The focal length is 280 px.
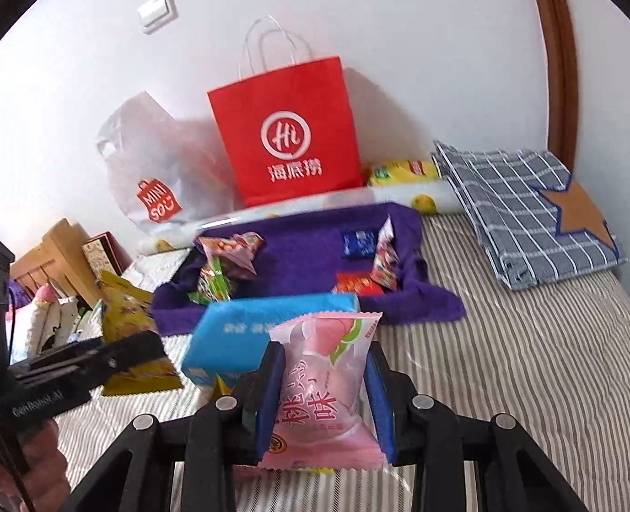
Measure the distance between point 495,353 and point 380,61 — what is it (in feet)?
1.662

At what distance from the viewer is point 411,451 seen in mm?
57

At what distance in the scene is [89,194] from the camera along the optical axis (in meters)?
0.663

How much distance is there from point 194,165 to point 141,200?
0.146 m

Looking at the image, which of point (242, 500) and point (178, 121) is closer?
point (242, 500)

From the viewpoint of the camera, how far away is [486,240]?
31.7cm

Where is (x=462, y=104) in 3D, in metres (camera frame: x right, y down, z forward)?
(0.289, -0.311, 0.448)

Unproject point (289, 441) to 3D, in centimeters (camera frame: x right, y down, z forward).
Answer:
(-1.0, 6.5, 8.3)

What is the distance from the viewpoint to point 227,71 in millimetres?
457

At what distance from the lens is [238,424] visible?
0.069m

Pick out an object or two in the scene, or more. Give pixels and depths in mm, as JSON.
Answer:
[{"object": "blue tissue pack", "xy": [259, 340], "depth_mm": 220}, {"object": "blue sweet", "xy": [358, 243], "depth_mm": 377}, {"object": "pink peach-flavour packet", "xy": [320, 386], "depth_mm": 87}]

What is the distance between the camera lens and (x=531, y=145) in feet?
1.500

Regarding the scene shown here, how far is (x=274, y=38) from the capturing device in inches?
16.23

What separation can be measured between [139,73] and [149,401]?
2.139 ft

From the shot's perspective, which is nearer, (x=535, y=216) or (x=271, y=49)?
(x=535, y=216)

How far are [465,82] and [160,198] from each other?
2.118 ft

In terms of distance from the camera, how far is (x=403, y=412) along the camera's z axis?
69 mm
